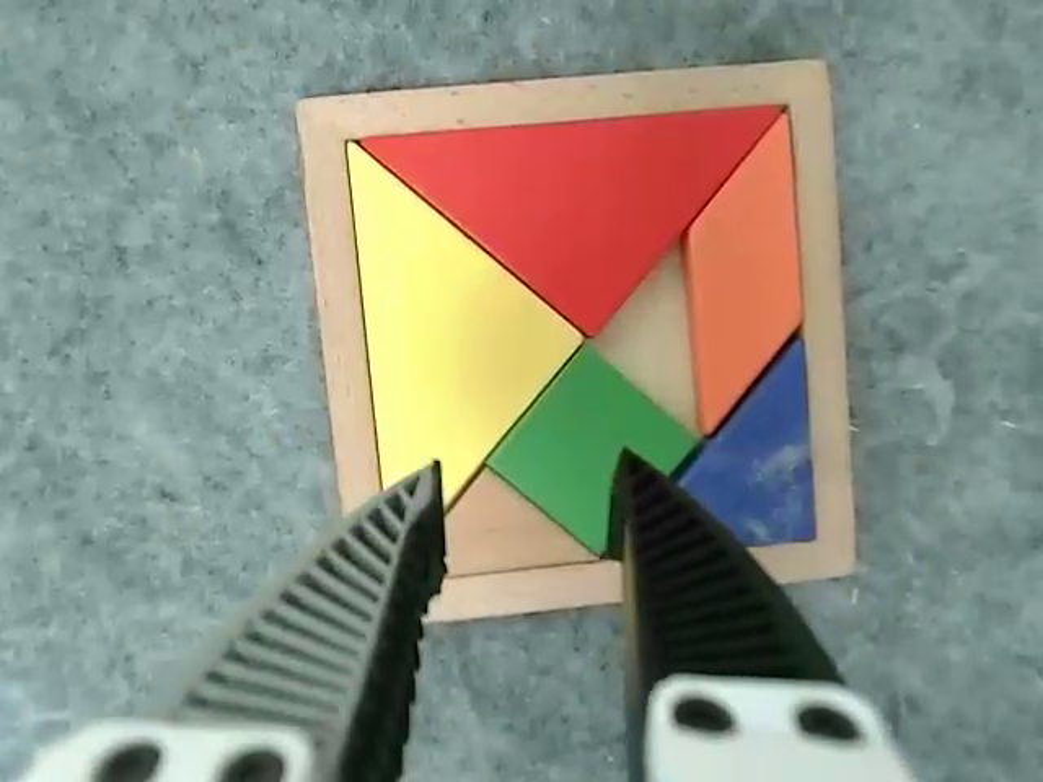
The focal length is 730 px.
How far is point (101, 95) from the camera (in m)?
0.169
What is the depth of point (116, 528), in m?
0.176
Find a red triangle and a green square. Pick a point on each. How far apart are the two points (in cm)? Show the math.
Red triangle: at (577, 204), depth ~ 16.6 cm
Green square: at (559, 455), depth ~ 17.1 cm
Offset in the image plane ~ 5.7 cm
Depth offset = 17.1 - 16.6 = 0.5 cm
Distance = sqrt(offset in the image plane**2 + depth offset**2) = sqrt(5.7**2 + 0.5**2) = 5.7 cm
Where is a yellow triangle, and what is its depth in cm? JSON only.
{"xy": [465, 346], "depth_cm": 16.7}
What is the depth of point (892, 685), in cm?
18.9
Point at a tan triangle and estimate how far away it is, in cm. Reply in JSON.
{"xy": [497, 533], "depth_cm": 17.3}
